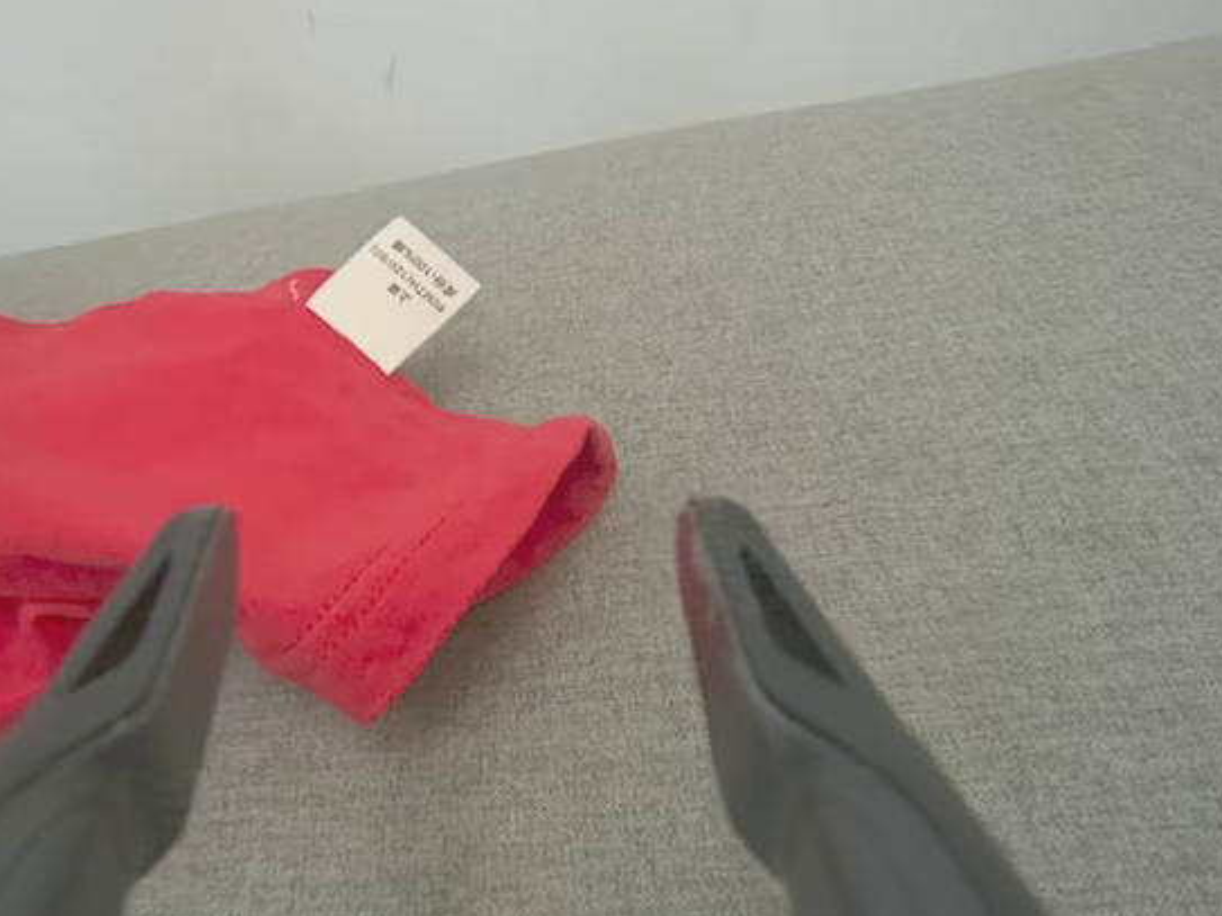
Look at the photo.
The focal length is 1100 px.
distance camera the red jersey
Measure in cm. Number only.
21.5
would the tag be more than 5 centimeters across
nope
